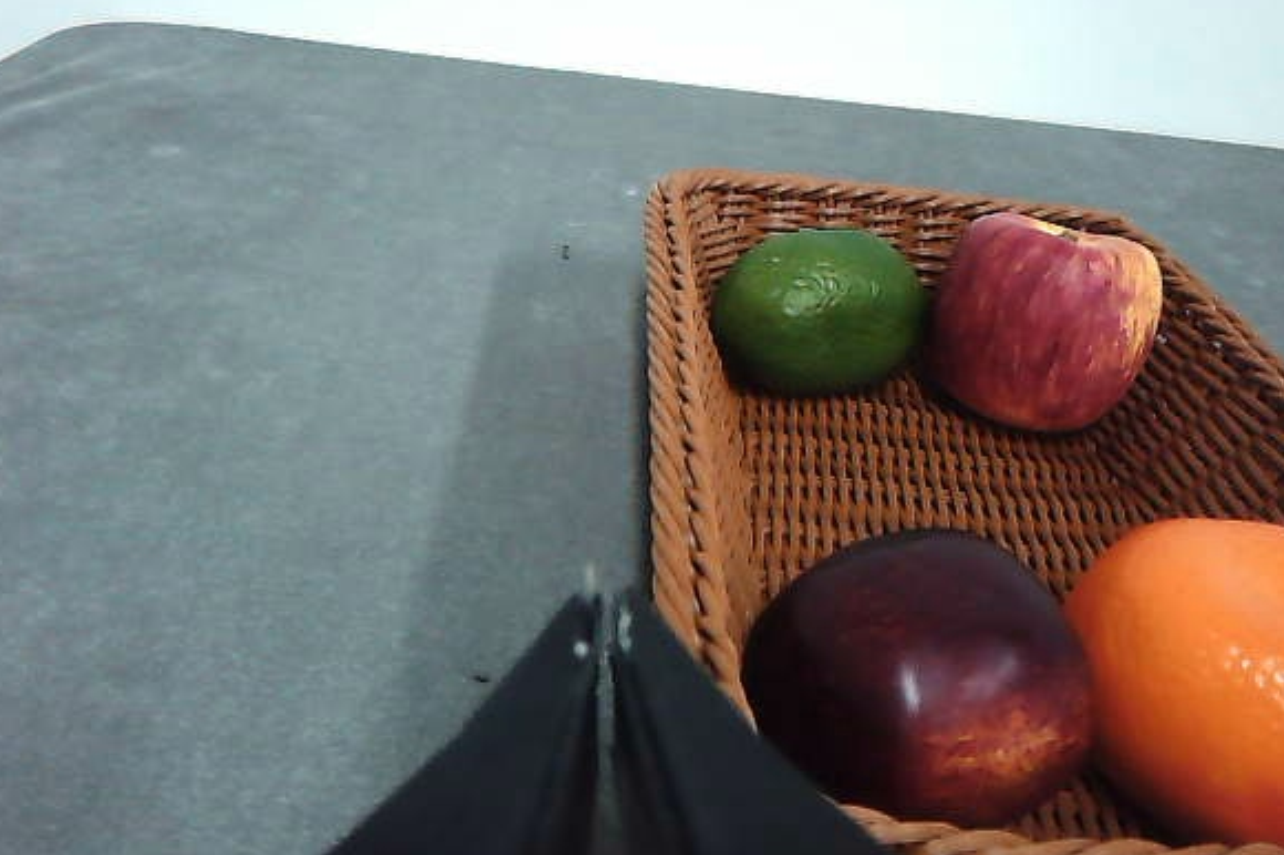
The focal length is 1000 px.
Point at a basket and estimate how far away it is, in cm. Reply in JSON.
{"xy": [687, 406], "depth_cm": 25.6}
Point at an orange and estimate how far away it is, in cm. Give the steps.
Position in the image: (1196, 672)
Opposite edges: (1181, 521), (1181, 822)
Size in the image = 822 - 521 = 301 px
Real size ≈ 6.6 cm
Distance from the camera = focal length × real size / size in the image = 1000 × 6.6 / 301 = 21.9 cm
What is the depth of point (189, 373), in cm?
35.9
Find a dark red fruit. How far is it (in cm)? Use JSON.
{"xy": [919, 676], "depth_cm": 19.0}
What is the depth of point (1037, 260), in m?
0.33
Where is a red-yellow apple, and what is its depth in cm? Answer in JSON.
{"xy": [1046, 315], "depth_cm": 32.3}
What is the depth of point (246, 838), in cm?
21.7
